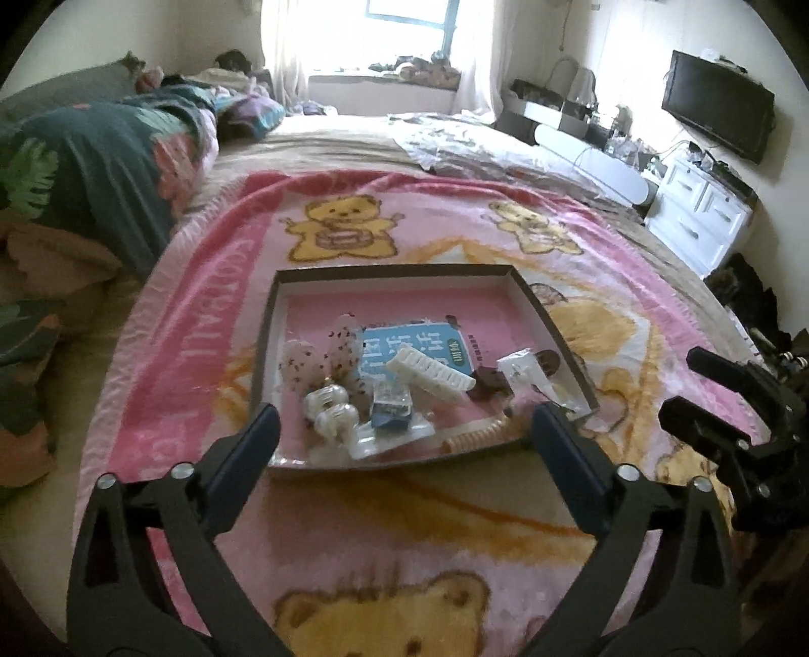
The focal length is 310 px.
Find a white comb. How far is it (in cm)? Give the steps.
Position in the image: (430, 371)
Edges: (393, 356), (465, 394)
Apparent span = sqrt((465 - 393)^2 + (394 - 356)^2) = 81 px
True span: about 6.8 cm
Depth = focal length * true span / apparent span = 310 * 6.8 / 81 = 26.0 cm
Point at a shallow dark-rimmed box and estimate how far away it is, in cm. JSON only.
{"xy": [399, 271], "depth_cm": 37.2}
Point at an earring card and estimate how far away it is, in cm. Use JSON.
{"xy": [523, 371], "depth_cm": 27.9}
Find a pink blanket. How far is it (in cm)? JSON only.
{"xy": [201, 314], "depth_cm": 32.4}
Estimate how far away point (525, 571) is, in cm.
16.7
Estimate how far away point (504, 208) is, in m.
0.622
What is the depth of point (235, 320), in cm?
32.5
